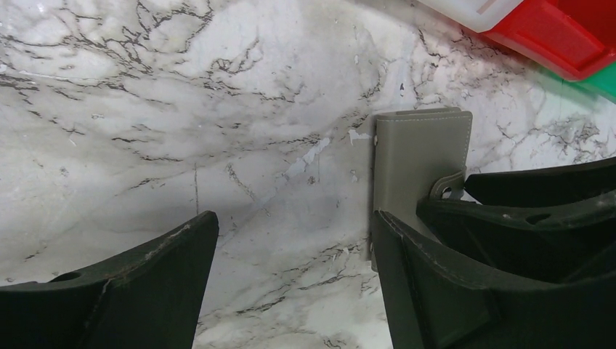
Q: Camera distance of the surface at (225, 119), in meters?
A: Approximately 0.156m
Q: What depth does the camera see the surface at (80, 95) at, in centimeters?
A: Approximately 12.7cm
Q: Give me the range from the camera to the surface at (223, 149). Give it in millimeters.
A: Approximately 159mm
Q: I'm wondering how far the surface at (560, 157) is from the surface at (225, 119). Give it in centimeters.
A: Approximately 33.6cm
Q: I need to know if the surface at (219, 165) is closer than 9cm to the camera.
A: No
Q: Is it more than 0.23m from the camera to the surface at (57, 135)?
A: No
